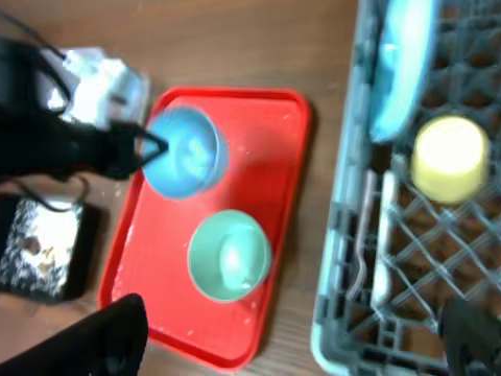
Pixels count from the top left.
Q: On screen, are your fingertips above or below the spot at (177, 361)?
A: above
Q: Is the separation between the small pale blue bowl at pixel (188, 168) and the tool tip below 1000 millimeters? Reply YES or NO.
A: YES
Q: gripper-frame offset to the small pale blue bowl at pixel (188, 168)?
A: 148 millimeters left; 100 millimeters down; 364 millimeters forward
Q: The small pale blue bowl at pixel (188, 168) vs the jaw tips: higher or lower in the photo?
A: higher
